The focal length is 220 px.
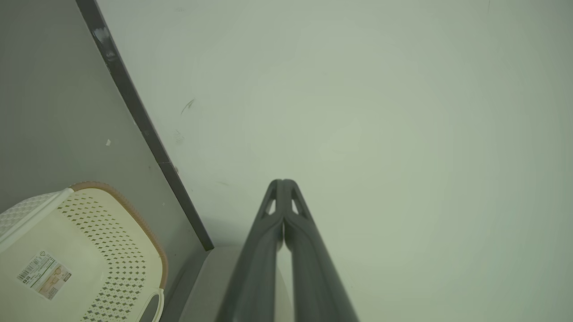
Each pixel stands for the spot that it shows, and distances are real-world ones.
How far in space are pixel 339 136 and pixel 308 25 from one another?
262 mm

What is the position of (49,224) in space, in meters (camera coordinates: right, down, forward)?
(-0.418, 0.125, 0.352)

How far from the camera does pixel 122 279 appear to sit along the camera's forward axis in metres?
0.439

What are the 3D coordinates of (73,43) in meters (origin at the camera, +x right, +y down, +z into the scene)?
(-0.451, -0.236, 0.425)

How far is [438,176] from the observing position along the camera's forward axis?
0.573m

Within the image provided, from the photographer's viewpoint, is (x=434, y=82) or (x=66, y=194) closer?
(x=66, y=194)

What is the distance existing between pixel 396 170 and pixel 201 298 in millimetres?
621

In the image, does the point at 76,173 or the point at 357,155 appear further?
the point at 357,155

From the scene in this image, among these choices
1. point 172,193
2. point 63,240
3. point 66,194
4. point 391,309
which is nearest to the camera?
point 66,194

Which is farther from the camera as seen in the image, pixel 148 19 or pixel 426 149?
pixel 426 149

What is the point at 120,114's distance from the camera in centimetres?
53.0

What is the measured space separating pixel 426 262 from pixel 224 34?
3.116 feet

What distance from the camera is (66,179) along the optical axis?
39.7 cm

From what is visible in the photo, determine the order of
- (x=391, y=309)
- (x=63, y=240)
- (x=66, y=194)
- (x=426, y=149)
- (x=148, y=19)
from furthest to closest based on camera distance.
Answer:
(x=391, y=309) > (x=426, y=149) > (x=148, y=19) > (x=63, y=240) > (x=66, y=194)

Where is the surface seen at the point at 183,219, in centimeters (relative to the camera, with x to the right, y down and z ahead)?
(-35.2, 22.2, 73.3)

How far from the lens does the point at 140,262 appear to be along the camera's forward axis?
439 mm

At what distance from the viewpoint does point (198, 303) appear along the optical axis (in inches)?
21.35

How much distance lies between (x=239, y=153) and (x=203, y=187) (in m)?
0.186

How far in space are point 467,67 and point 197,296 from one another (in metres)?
0.842

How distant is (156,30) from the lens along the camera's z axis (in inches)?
18.10

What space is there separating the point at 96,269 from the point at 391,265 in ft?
2.876

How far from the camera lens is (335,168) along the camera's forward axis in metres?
0.599

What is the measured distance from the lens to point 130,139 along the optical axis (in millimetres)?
553
